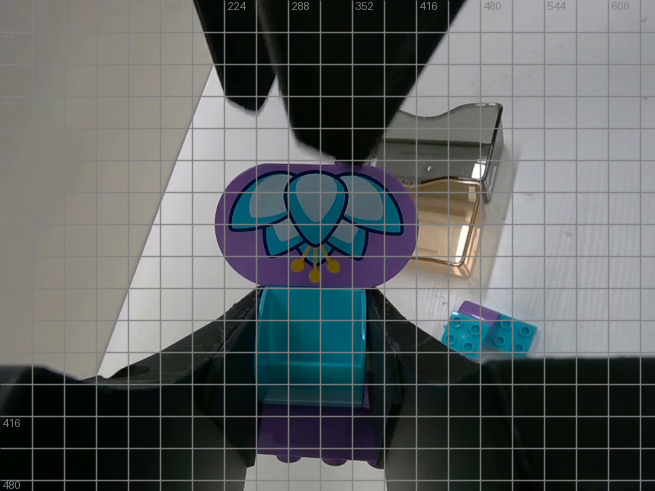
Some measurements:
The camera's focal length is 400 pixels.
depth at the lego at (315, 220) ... 0.123 m.
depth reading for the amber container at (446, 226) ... 0.424 m.
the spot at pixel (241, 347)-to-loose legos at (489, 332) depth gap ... 0.247 m.
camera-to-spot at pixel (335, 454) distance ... 0.124 m.
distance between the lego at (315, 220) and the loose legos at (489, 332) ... 0.278 m.
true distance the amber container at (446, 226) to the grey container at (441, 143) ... 0.102 m.
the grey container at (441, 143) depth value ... 0.457 m.
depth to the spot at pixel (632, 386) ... 0.032 m.
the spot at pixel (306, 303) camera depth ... 0.124 m.
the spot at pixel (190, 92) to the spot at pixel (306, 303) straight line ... 0.650 m.
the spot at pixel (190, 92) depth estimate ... 0.665 m.
